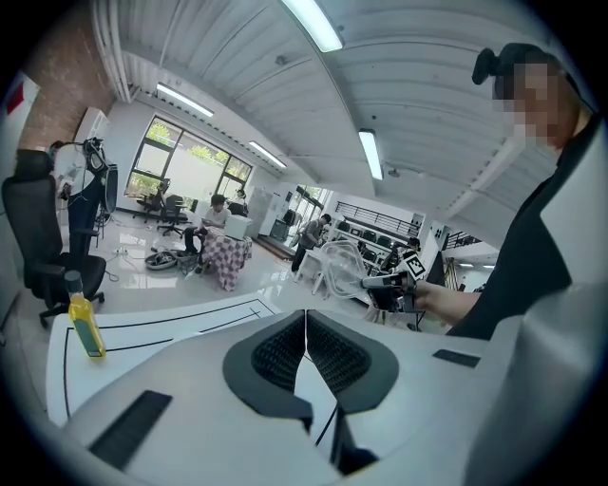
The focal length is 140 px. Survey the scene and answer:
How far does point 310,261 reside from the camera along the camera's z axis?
11.951ft

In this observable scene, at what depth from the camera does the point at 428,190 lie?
8.498 ft

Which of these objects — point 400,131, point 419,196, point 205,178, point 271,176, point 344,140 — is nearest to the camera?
point 400,131

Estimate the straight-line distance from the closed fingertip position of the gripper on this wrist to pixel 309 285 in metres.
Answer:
3.573

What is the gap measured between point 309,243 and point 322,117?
8.457 feet

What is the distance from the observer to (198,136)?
3142 millimetres

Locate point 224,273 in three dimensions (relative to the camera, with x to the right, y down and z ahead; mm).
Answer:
(-1103, 425, 1742)

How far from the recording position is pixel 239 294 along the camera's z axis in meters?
1.951

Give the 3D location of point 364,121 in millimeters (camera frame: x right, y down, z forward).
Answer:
(862, -1838, 1703)

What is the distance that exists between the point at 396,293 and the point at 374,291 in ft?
0.202

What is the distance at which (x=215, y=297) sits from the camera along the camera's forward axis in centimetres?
162.9

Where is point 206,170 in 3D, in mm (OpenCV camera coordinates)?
(-3275, -2346, 3830)

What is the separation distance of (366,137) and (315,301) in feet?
9.698

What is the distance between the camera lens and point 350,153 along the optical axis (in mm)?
2719

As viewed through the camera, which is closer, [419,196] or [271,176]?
[419,196]

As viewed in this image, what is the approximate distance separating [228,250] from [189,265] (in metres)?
0.893

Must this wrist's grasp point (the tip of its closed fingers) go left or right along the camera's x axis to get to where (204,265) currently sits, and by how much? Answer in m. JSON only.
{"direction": "left", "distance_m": 1.541}

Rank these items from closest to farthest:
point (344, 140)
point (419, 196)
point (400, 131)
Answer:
point (400, 131)
point (344, 140)
point (419, 196)

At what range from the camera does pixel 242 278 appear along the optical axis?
246.4cm

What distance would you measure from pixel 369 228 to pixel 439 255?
3.305 m

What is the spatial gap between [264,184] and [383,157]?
14.245ft

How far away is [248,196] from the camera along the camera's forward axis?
189.38 inches

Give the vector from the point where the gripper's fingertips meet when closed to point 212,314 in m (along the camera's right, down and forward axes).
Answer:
(-0.364, 0.219, 0.337)

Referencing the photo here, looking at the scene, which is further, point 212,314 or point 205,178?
point 205,178

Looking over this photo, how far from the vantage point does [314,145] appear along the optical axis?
2899mm

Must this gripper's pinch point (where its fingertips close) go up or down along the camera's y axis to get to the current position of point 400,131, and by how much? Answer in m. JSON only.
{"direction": "up", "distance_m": 1.686}

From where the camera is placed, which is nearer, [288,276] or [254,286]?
[254,286]
